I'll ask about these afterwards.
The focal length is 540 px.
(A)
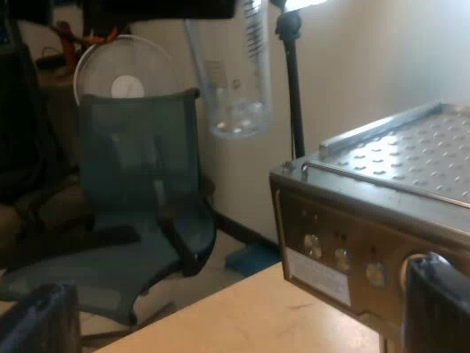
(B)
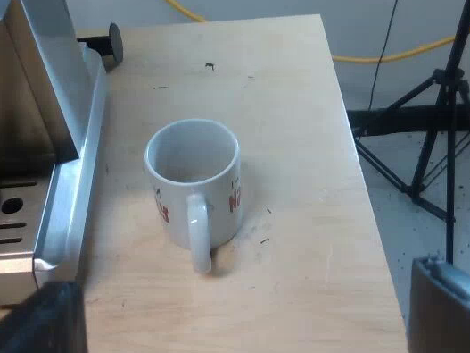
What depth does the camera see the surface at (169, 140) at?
Depth: 50 centimeters.
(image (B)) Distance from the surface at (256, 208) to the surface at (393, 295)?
Roughly 15 centimeters.
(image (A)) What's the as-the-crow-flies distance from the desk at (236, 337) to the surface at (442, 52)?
It's about 85 centimeters.
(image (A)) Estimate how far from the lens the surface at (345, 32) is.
Somewhere near 148 centimeters.
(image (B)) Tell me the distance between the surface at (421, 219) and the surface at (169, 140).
About 105 centimeters, straight-line.
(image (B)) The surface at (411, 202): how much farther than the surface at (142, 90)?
76 centimeters.
